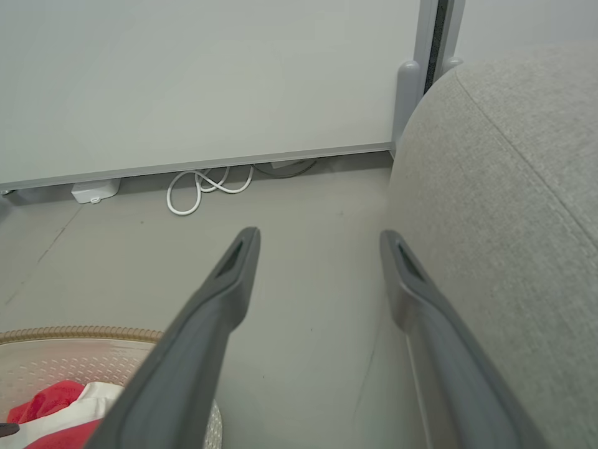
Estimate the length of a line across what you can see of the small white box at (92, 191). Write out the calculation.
Real span ~ 9.8 cm
Edges: (73, 194), (117, 189)
Span in pixels = sqrt((117 - 73)**2 + (194 - 189)**2) = 44 px
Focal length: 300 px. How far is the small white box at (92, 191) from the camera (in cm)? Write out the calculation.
Depth = focal length * real span / span in pixels = 300 * 9.8 / 44 = 66.8 cm
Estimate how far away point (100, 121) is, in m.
0.574
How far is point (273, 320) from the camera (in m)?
0.474
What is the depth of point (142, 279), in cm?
54.5
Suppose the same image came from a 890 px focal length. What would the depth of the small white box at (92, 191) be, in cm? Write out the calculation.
Depth = focal length * real span / span in pixels = 890 * 9.8 / 44 = 198.2 cm
